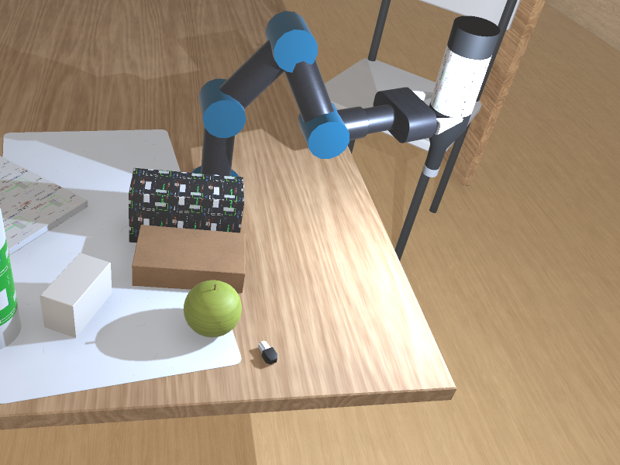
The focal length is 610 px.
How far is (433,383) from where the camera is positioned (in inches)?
33.08

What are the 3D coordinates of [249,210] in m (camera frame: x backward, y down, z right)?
(-1.071, -0.039, -0.107)

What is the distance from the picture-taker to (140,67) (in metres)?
1.424

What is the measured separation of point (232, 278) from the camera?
2.914 feet

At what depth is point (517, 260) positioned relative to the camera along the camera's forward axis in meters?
2.117

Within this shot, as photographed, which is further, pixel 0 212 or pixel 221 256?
pixel 221 256

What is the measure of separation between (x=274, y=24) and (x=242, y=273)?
385 mm

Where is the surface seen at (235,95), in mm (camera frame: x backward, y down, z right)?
(-953, -215, -117)

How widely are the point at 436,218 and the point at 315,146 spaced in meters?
1.350

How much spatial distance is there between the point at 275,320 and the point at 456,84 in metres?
0.500

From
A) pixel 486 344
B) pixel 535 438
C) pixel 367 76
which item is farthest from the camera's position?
pixel 367 76

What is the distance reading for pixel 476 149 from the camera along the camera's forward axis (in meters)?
2.333

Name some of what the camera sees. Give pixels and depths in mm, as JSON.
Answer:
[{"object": "box", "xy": [187, 257], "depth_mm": 889}, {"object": "bottle", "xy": [459, 81], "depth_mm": 1015}, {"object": "block", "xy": [76, 294], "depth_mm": 771}, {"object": "plug", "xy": [267, 353], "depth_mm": 813}]

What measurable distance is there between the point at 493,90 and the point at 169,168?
1.494 metres

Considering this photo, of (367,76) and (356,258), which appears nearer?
(356,258)

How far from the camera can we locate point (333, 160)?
1.252 metres

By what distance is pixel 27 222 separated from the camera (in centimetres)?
92.6

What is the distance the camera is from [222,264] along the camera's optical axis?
89.0 cm
